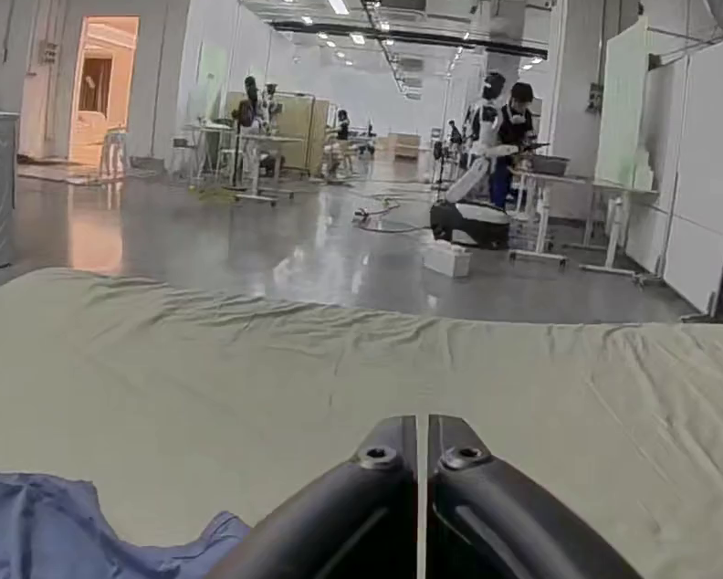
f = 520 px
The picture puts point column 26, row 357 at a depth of 0.82m.
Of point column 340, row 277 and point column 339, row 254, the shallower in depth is point column 340, row 277.
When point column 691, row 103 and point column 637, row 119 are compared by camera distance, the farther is point column 637, row 119.
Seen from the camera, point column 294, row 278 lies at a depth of 3.19m.
